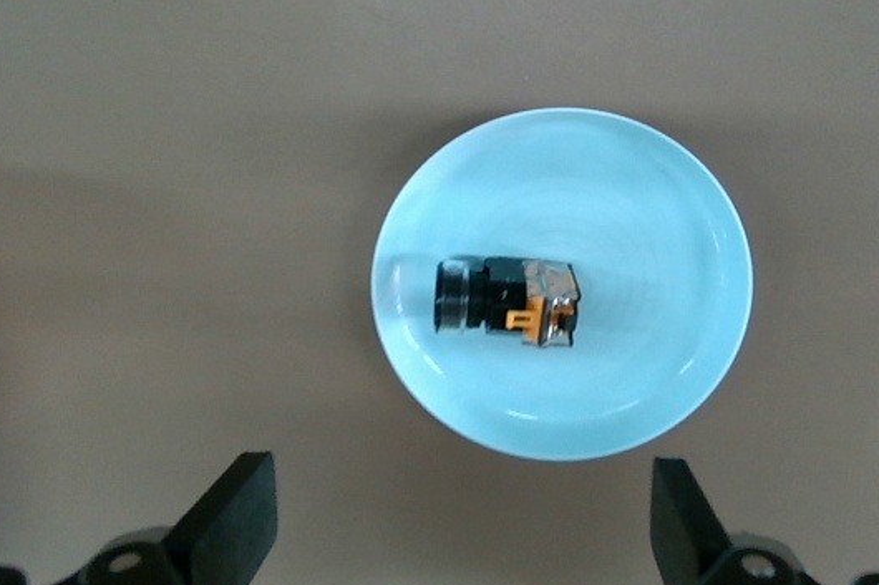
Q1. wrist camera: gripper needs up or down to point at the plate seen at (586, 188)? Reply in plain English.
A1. In the camera picture, the vertical way to aim at the plate is up.

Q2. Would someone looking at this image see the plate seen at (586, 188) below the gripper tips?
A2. No.

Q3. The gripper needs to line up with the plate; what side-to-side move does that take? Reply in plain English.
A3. The horizontal offset in the image from the tool tip to the plate is 4.9 cm right.

